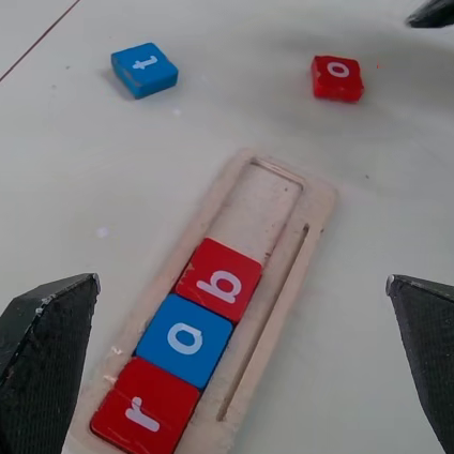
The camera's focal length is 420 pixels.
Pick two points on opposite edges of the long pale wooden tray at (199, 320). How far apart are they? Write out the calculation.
True span ≈ 6.2 cm
Edge pixels: (140, 295), (272, 352)
Apparent span = √((272 - 140)² + (352 - 295)²) = 144 px
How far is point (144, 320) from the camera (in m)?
0.179
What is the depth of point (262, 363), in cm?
17.9
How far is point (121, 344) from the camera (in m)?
0.172
